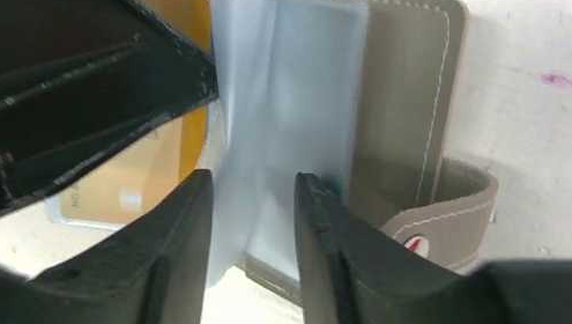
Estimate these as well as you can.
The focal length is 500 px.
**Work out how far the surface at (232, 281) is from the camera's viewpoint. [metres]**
Somewhere near 0.200 metres.

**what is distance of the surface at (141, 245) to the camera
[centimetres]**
About 8.8 centimetres from the camera.

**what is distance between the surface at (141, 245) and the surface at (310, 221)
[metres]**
roughly 0.040 metres

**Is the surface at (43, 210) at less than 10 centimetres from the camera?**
No

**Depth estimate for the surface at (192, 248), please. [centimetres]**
Its depth is about 11.3 centimetres.

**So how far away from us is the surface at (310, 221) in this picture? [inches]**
The camera is 4.5 inches from the surface at (310, 221).

